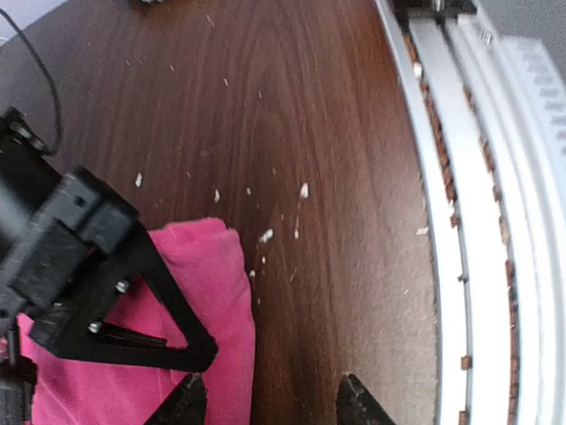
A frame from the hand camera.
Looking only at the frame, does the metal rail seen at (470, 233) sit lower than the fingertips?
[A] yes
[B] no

[B]

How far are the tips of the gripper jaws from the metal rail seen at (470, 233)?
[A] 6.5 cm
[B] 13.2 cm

[B]

